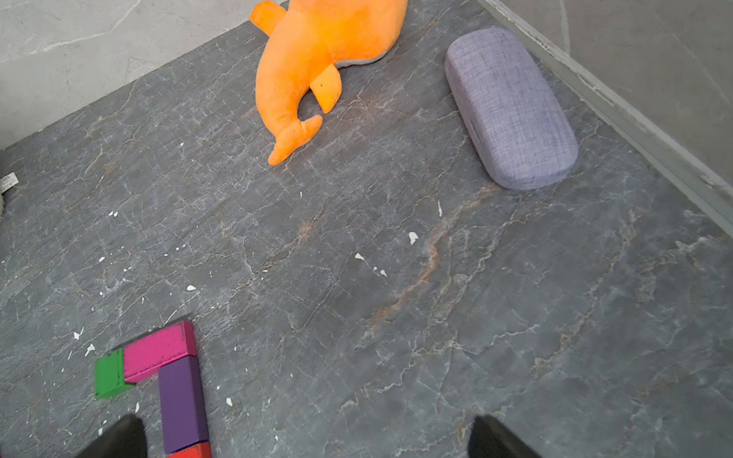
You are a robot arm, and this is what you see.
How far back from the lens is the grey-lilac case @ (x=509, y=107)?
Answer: 0.288m
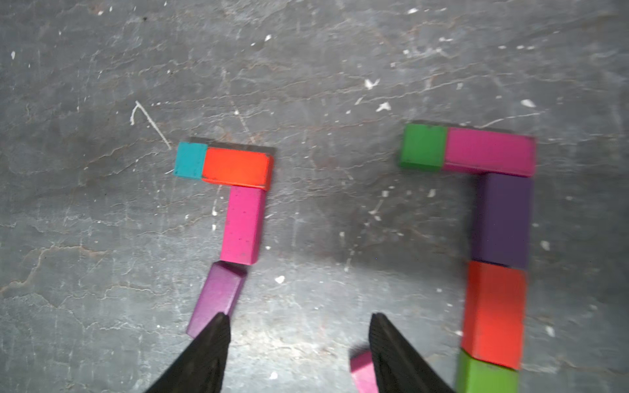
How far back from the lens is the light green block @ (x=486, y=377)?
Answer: 0.149m
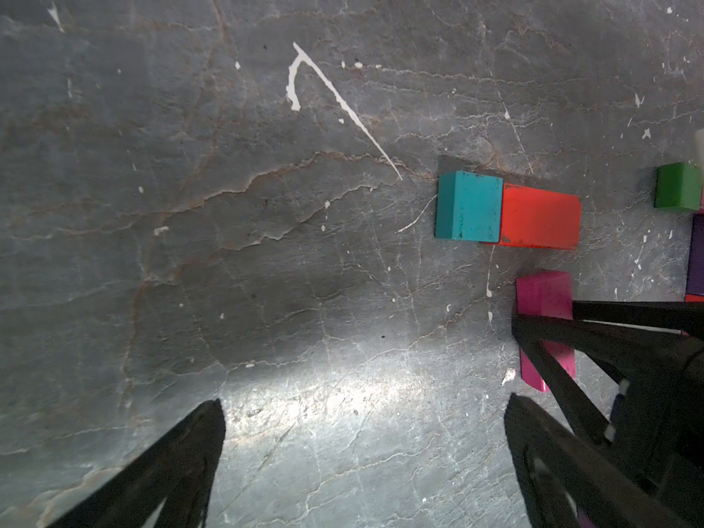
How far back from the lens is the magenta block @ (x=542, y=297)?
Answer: 0.161m
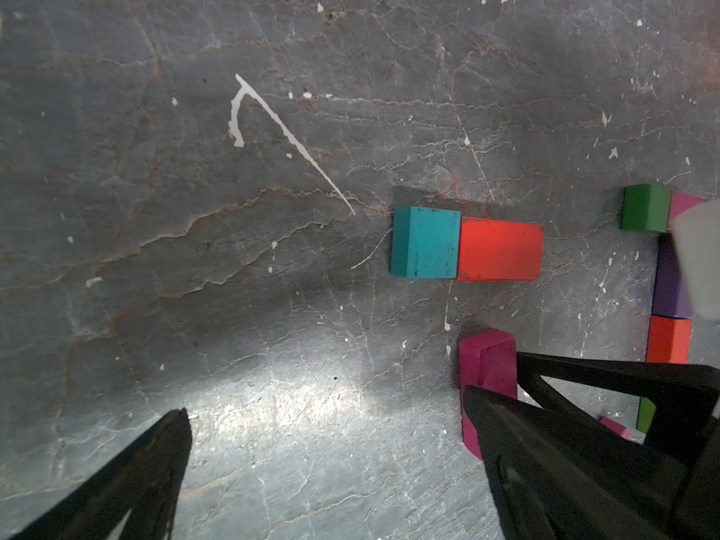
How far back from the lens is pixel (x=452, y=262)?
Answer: 0.148m
